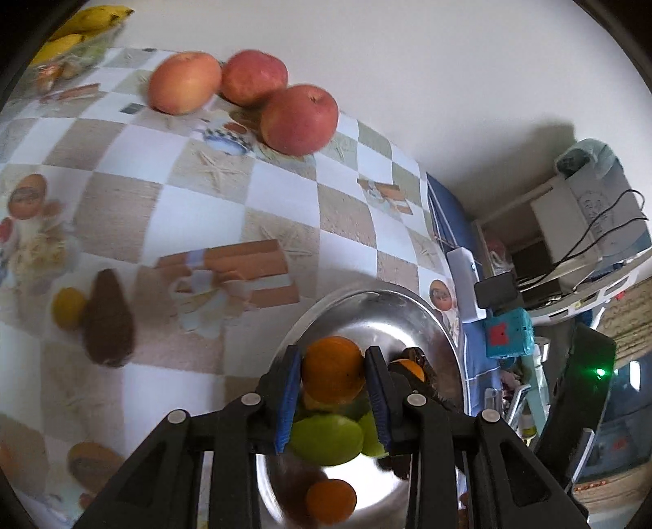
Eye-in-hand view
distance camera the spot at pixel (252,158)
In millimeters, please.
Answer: 197 millimetres.
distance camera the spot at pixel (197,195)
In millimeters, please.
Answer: 154 millimetres.
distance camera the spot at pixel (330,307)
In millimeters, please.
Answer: 163 millimetres.
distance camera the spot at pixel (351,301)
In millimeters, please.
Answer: 182 millimetres.
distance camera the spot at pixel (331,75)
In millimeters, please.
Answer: 262 millimetres.
